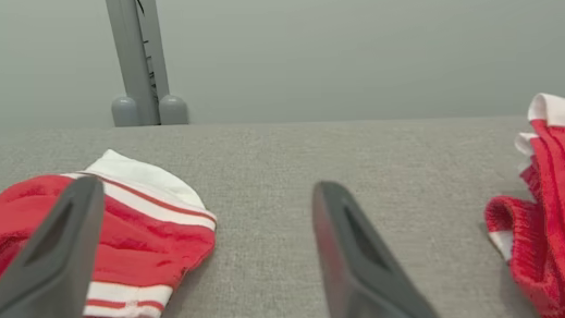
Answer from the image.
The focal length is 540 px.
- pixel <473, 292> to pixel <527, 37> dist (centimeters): 49.9
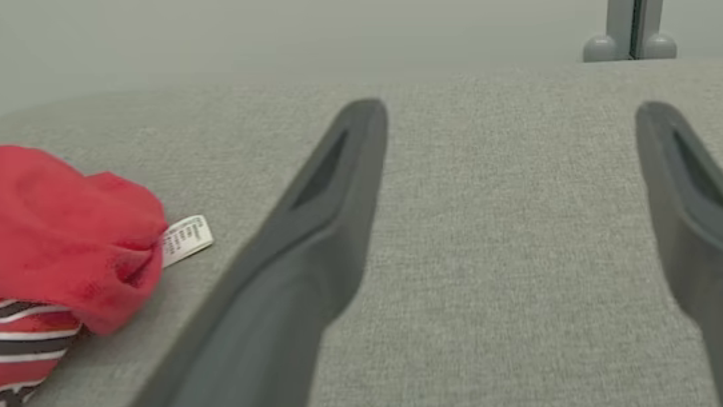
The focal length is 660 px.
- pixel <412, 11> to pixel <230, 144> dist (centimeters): 39.0
